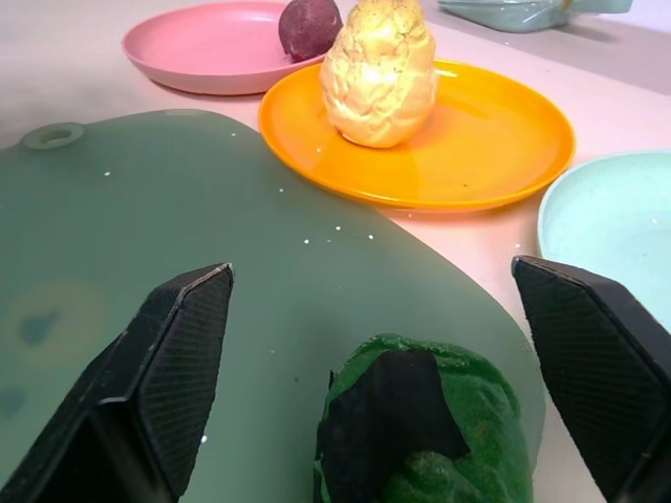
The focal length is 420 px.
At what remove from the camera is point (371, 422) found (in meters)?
0.088

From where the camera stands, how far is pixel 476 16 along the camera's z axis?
1.532 feet

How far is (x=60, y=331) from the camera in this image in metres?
0.159

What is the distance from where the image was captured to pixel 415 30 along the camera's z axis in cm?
21.6

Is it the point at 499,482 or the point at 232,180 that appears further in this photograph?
the point at 232,180

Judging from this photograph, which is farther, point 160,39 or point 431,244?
point 160,39

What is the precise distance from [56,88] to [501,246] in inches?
13.65

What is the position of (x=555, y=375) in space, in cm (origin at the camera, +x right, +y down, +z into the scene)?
(4.5, 2.5, 8.4)

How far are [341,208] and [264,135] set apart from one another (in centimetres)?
6.3

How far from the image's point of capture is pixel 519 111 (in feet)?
0.924

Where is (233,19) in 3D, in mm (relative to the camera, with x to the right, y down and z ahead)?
(-100, -234, 412)

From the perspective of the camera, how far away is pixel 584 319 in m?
0.072

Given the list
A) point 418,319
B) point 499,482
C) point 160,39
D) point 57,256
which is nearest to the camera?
point 499,482

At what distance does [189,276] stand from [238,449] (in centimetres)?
7.1

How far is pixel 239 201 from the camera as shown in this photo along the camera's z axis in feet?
0.716

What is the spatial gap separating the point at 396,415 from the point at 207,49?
0.387 metres

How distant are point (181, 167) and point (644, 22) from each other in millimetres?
548

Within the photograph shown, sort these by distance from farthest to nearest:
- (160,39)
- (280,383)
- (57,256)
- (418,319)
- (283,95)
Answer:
(160,39) → (283,95) → (57,256) → (418,319) → (280,383)

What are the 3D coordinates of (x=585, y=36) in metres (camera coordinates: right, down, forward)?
(0.278, -0.237, 0.451)

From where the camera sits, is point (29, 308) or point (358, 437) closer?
point (358, 437)

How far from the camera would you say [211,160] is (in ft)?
0.803

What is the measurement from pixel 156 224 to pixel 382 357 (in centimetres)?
14.8

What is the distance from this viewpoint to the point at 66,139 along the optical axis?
10.22 inches
